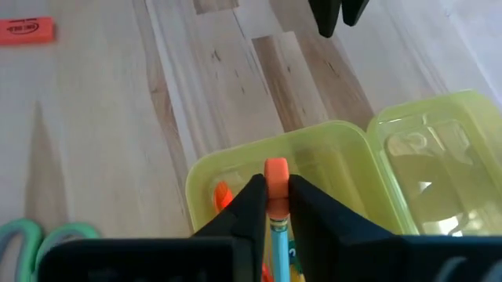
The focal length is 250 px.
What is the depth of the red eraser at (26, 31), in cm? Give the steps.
Actual span ≈ 2.3 cm
Endpoints: (26, 19), (28, 44)
Span in pixels = √((28 - 26)² + (44 - 19)²) = 25 px
Distance from the camera = focal length · actual span / span in pixels = 250 · 2.3 / 25 = 23.0 cm
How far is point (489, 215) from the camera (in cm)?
22.4
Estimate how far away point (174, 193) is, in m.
0.204
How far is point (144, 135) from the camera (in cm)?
21.5
